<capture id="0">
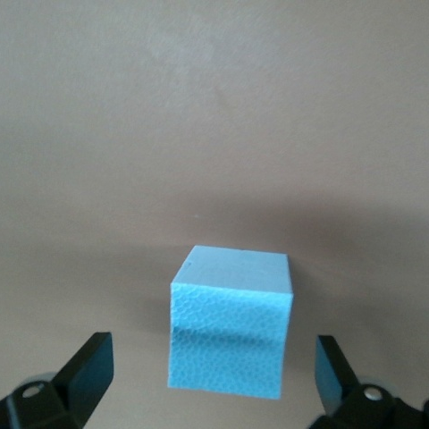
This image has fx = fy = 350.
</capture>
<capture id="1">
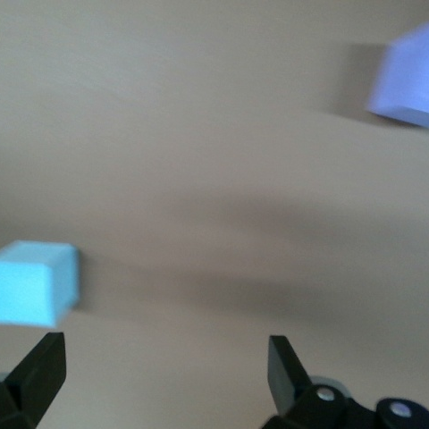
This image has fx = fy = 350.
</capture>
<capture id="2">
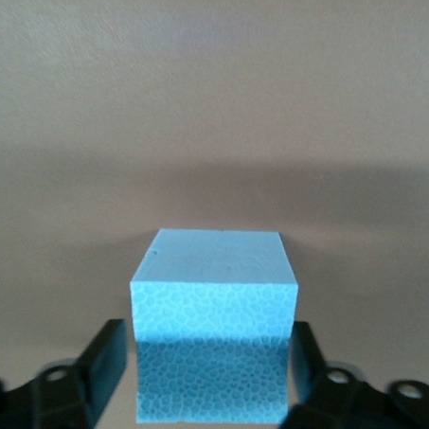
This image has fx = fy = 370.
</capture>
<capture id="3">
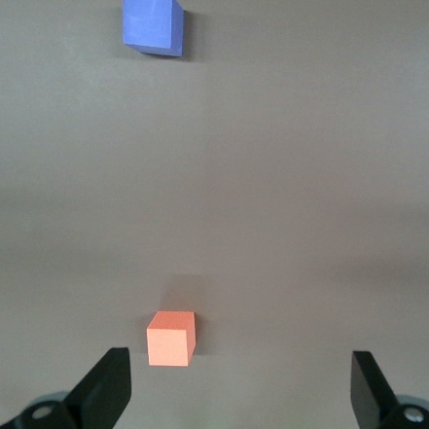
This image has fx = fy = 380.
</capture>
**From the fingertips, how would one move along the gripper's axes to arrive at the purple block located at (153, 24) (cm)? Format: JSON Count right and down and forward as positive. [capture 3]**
{"right_cm": -12.8, "down_cm": -26.4, "forward_cm": 32.7}

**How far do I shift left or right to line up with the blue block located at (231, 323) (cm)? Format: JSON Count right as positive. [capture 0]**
{"right_cm": 0.7}

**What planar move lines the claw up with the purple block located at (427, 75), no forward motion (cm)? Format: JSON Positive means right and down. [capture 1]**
{"right_cm": 18.9, "down_cm": -15.3}

